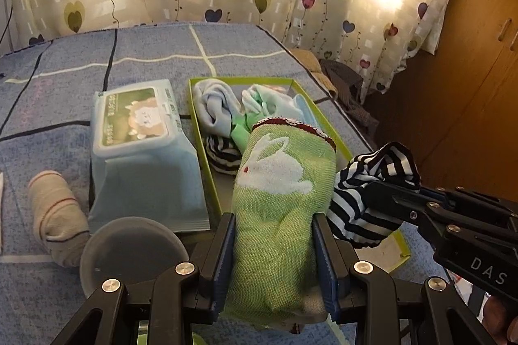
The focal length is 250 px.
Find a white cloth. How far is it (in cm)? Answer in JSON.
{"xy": [216, 102], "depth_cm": 22.7}
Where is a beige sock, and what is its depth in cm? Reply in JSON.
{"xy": [60, 220], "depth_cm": 12.9}
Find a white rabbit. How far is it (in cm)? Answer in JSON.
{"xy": [277, 172], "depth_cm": 12.4}
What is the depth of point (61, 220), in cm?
12.9
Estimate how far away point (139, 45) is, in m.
0.379
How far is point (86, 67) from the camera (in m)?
0.309
